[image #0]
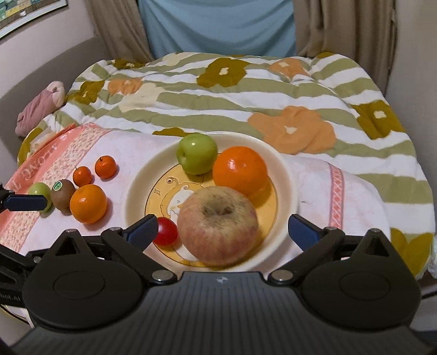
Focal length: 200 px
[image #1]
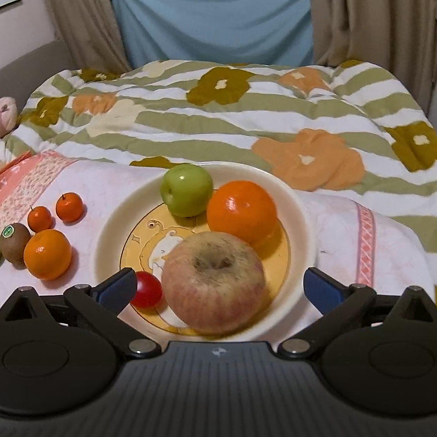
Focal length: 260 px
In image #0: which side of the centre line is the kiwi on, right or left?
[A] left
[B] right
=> [A] left
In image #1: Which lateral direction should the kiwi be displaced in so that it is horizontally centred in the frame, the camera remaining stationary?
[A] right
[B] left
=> [A] right
